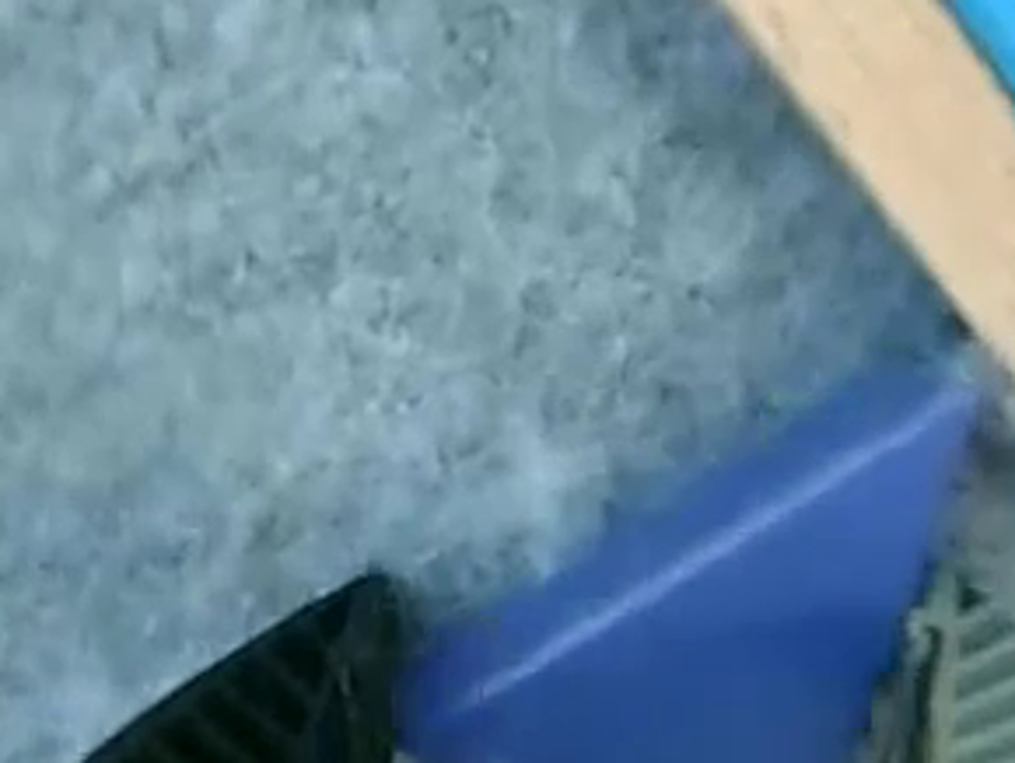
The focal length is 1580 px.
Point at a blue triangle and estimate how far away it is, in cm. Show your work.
Pixel: (645, 715)
Endpoints: (514, 595), (863, 721)
Size in the image = √((863 − 514)² + (721 − 595)²) = 371 px
Real size ≈ 2.7 cm
Distance from the camera = focal length × real size / size in the image = 1580 × 2.7 / 371 = 11.5 cm
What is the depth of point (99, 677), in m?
0.119
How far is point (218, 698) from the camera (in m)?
0.108
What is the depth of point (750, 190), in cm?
10.3
